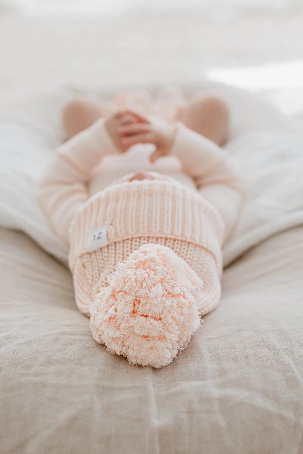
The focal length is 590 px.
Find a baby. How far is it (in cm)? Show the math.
Position in the image: (143, 222)
Edge pixels: (139, 113), (150, 365)
Apparent size = sqrt((150 - 139)^2 + (365 - 113)^2) = 252 px
Actual size: about 26.0 cm
Depth = focal length * actual size / apparent size = 590 * 26.0 / 252 = 60.9 cm
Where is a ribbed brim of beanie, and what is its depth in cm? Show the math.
Position in the image: (148, 217)
Edge pixels: (74, 218), (221, 219)
Apparent size = sqrt((221 - 74)^2 + (219 - 218)^2) = 147 px
Actual size: about 15.1 cm
Depth = focal length * actual size / apparent size = 590 * 15.1 / 147 = 60.6 cm
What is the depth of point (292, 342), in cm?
49.8
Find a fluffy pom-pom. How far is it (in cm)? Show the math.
Position in the image: (147, 307)
Edge pixels: (124, 356), (174, 252)
Apparent size = sqrt((174 - 124)^2 + (356 - 252)^2) = 115 px
Actual size: about 9.5 cm
Depth = focal length * actual size / apparent size = 590 * 9.5 / 115 = 48.7 cm
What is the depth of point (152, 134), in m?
0.767
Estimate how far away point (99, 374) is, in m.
0.481
